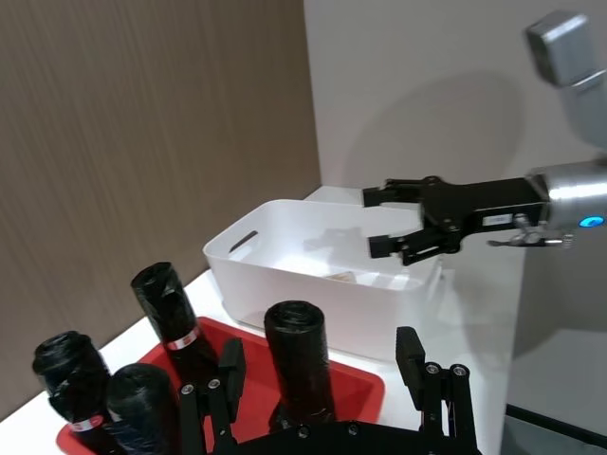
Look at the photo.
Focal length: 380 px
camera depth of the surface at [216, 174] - 67 cm
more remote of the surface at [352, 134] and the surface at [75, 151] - The surface at [352, 134]
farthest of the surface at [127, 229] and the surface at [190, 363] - The surface at [127, 229]
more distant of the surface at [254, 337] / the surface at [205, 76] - The surface at [205, 76]
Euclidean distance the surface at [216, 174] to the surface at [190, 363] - 37 cm
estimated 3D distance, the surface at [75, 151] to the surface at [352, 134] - 60 cm
